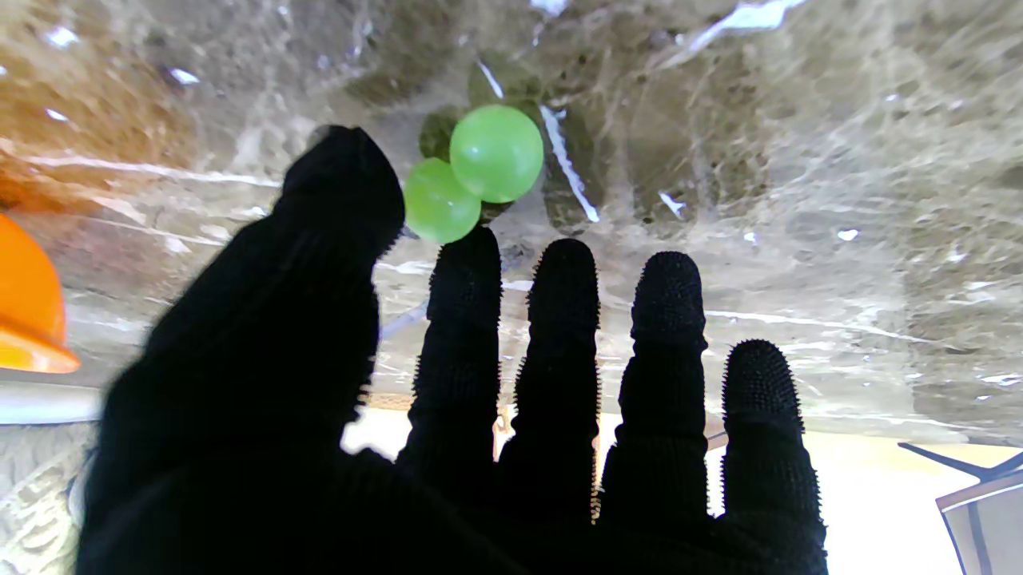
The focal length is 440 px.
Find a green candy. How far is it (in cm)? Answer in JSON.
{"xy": [495, 138], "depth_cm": 8.5}
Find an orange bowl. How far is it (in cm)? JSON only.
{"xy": [33, 352], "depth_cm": 13.2}
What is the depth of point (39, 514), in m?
0.359
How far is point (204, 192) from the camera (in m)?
0.135
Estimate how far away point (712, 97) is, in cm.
8.5
